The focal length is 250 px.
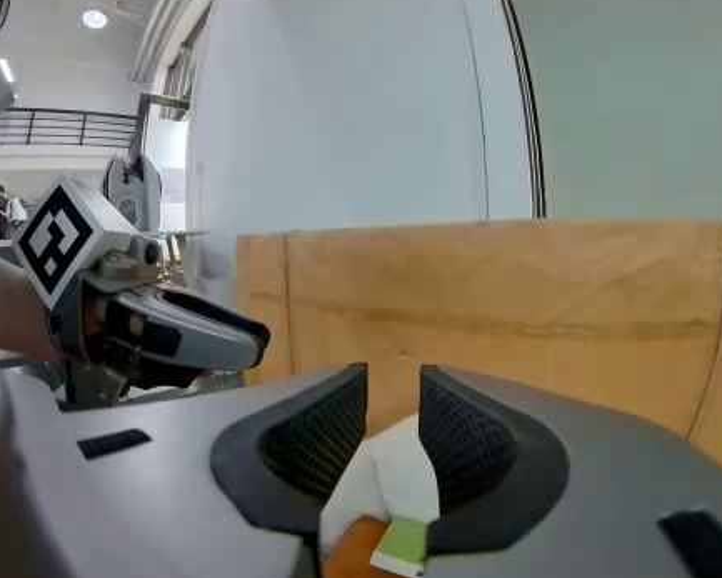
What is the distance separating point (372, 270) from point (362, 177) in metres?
0.299

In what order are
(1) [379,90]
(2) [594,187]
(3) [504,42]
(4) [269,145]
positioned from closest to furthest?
(3) [504,42], (2) [594,187], (1) [379,90], (4) [269,145]

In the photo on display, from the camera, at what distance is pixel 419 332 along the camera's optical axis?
2.101 ft

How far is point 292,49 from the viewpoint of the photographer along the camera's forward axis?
810mm

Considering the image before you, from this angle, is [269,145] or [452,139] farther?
[269,145]

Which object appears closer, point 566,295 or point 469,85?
point 566,295

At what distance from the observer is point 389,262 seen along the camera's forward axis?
25.53 inches

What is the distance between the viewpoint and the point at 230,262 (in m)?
1.438

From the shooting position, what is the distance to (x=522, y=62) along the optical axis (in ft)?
1.299

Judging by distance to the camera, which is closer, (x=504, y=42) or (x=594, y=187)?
(x=504, y=42)

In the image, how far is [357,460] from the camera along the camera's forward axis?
0.583m

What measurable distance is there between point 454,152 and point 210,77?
6.817 ft

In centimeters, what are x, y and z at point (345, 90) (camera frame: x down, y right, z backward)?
(-66.0, -6.9, -69.3)

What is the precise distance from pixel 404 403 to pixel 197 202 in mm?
1947

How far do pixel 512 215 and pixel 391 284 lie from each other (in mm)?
344

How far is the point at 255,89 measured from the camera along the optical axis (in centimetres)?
101.7

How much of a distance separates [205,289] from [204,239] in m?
0.746

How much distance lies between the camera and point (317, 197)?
34.18 inches

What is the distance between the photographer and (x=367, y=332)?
2.446 ft

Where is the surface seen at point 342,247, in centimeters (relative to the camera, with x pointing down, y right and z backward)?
(-12.2, -5.5, -73.8)

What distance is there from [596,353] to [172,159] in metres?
3.886

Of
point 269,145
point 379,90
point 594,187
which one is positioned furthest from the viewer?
point 269,145

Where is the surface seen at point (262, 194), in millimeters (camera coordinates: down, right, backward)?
(-426, -466, -1092)
